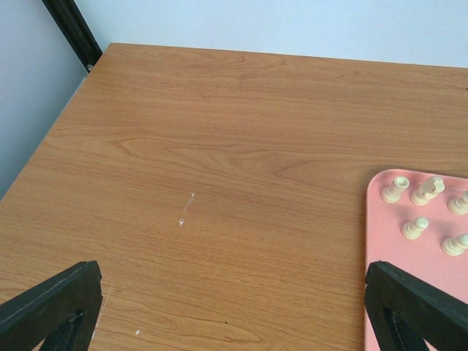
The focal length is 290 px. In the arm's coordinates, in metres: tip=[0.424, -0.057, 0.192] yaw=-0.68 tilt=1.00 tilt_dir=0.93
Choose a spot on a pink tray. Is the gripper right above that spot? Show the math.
Pink tray: pixel (421, 257)
Spot straight below the gripper: (246, 327)
Offset right in the image ≈ 0.162 m
Offset up in the image ≈ 0.055 m
Image right, in the arm's axes = (cos(yaw), sin(yaw)) = (cos(-0.68), sin(-0.68)) = (0.778, -0.629)
Image up, in the arm's axes = (-sin(yaw), cos(yaw)) = (0.629, 0.778)
Move = offset right × image right + offset up × image up = 0.162 × (0.778, -0.629) + 0.055 × (0.629, 0.778) = (0.161, -0.059) m
Target = tip + move = (0.424, -0.057) + (0.161, -0.059) = (0.585, -0.116) m
Length of the move = √(0.161² + (-0.059)²) = 0.171 m
Lined up (within 0.02 m)? 0.171 ≥ 0.02, so no
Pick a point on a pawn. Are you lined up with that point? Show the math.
Pawn: pixel (412, 230)
Spot straight below the gripper: (246, 327)
Offset right in the image ≈ 0.155 m
Offset up in the image ≈ 0.077 m
Image right, in the arm's axes = (cos(yaw), sin(yaw)) = (cos(-0.68), sin(-0.68)) = (0.778, -0.629)
Image up, in the arm's axes = (-sin(yaw), cos(yaw)) = (0.629, 0.778)
Move = offset right × image right + offset up × image up = 0.155 × (0.778, -0.629) + 0.077 × (0.629, 0.778) = (0.169, -0.038) m
Target = tip + move = (0.424, -0.057) + (0.169, -0.038) = (0.593, -0.095) m
Length of the move = √(0.169² + (-0.038)²) = 0.173 m
Lined up (within 0.02 m)? 0.173 ≥ 0.02, so no
